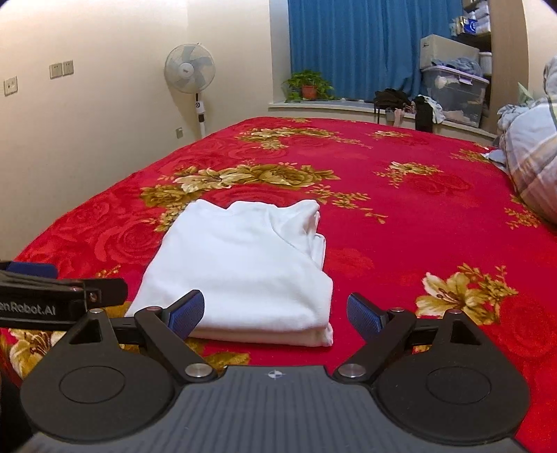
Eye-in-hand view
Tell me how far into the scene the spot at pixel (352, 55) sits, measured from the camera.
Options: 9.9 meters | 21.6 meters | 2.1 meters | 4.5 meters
2.1 meters
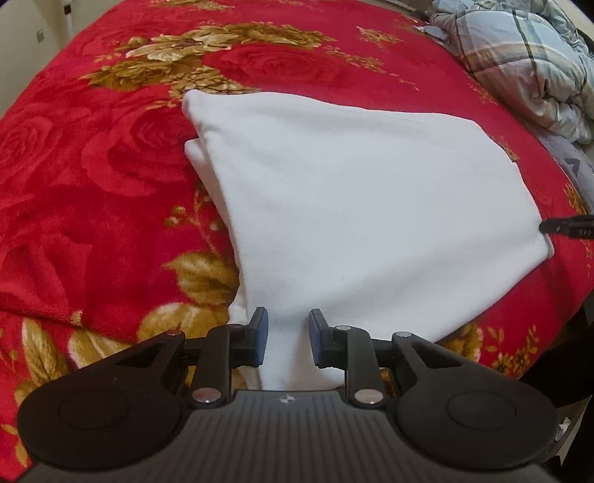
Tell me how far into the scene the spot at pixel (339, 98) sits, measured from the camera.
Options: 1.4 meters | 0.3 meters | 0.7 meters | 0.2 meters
0.3 meters
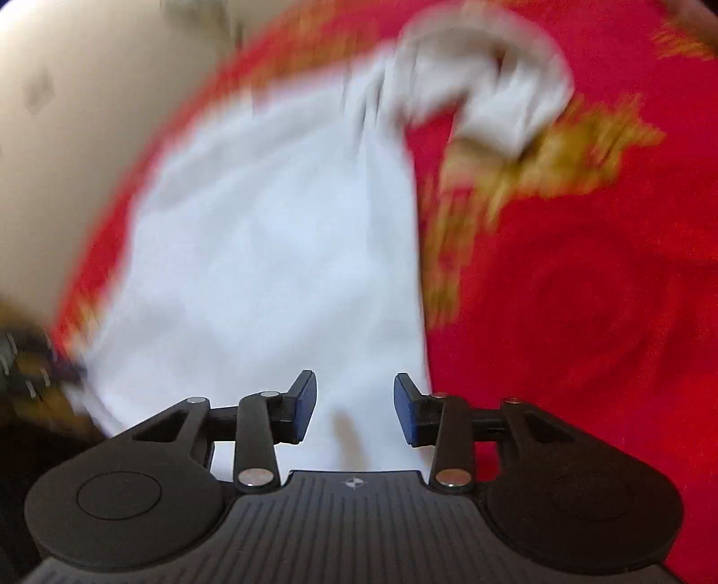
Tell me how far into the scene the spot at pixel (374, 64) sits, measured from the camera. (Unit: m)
0.4 meters
